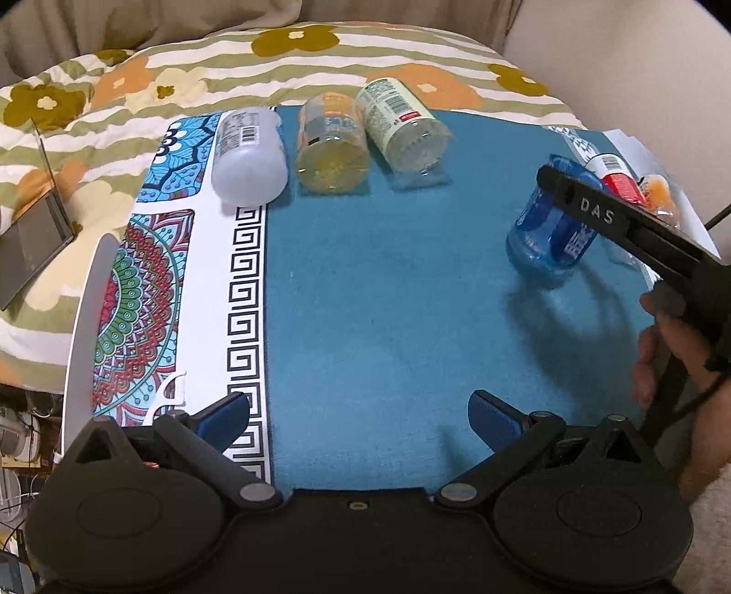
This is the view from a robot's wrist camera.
Can you tell how far the surface at 287,330 is from the camera?
(a) 44.3cm (b) 31.5cm (c) 22.5cm
Answer: c
Compute the depth of the surface at 443,287 in camera coordinates.
(a) 7.6cm (b) 25.0cm (c) 13.8cm (d) 4.2cm
Answer: b
In this picture, how far from the camera is the surface at 440,432?
(a) 3.3cm (b) 6.0cm (c) 11.1cm (d) 20.5cm
Answer: d
